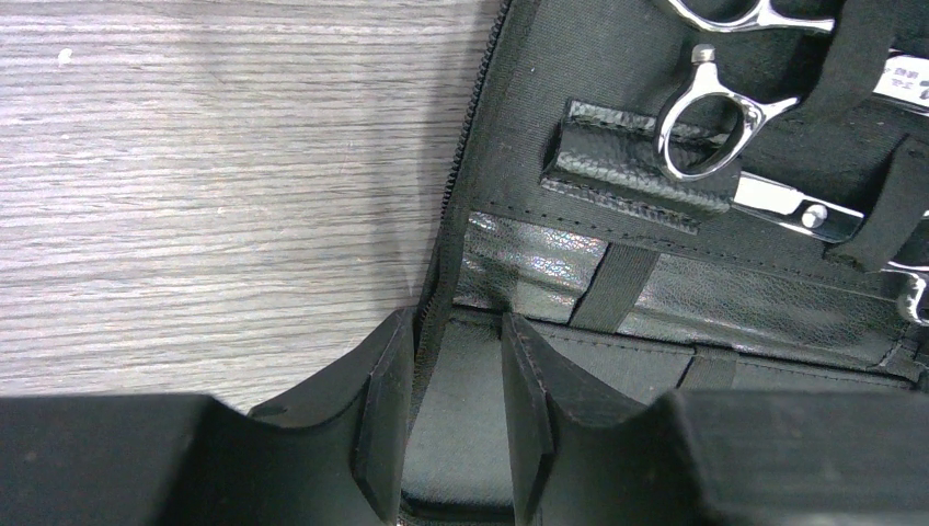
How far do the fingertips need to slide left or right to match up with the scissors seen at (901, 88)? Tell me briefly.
Approximately 12 centimetres right.
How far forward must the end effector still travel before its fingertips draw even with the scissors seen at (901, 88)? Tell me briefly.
It's 4 centimetres.
